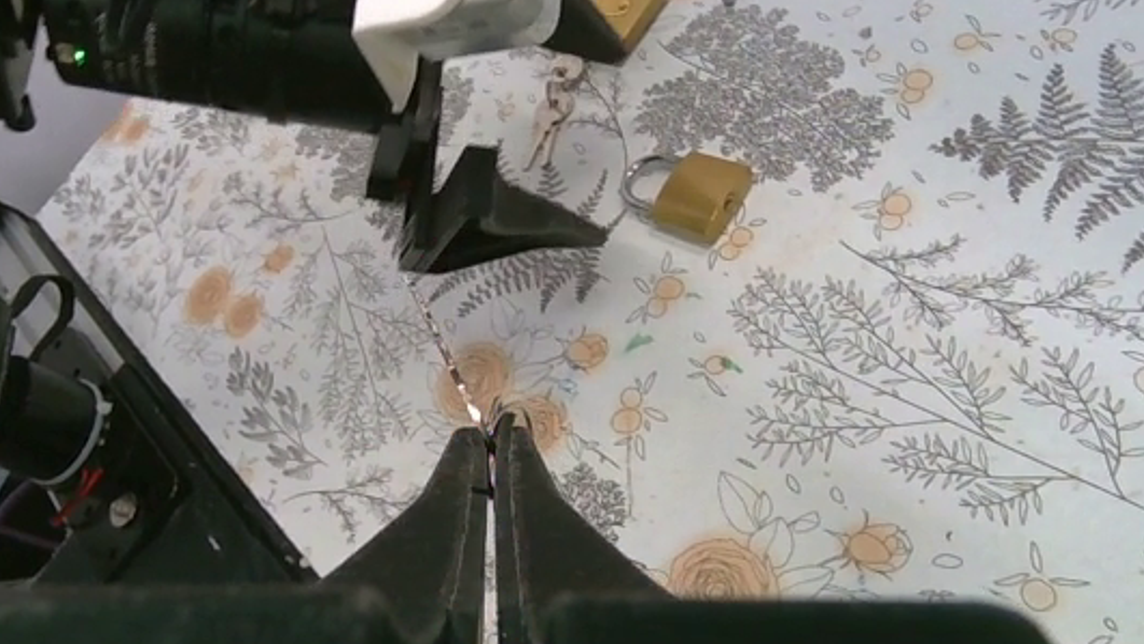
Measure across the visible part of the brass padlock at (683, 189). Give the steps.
Real span ≈ 3.7 cm
Edge pixels: (668, 228), (699, 152)
Span in pixels = √((699 - 668)² + (228 - 152)²) = 82 px
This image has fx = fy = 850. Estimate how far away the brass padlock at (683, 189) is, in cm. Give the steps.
Depth = focal length × real span / span in pixels = 850 × 3.7 / 82 = 38.4 cm
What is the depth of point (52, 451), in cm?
47.4
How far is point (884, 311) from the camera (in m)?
0.31
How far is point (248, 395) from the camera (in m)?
0.46
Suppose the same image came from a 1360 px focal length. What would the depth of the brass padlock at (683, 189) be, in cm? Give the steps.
Depth = focal length × real span / span in pixels = 1360 × 3.7 / 82 = 61.4 cm
